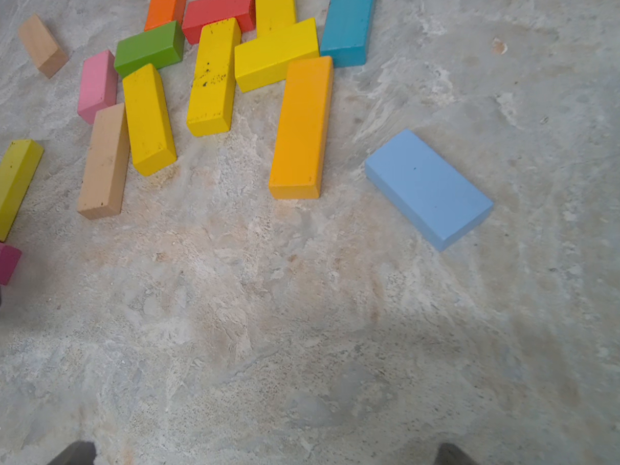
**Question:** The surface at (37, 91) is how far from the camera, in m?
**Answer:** It's roughly 0.340 m from the lens.

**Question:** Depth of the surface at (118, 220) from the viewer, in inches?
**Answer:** It's roughly 9.7 in from the lens.

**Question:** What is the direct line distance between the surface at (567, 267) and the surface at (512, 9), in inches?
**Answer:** The distance is about 6.1 in.

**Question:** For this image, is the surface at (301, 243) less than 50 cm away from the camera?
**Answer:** Yes

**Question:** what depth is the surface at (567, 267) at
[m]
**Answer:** Roughly 0.177 m from the viewpoint.

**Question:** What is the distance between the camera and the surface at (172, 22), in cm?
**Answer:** 29.6 cm or so.

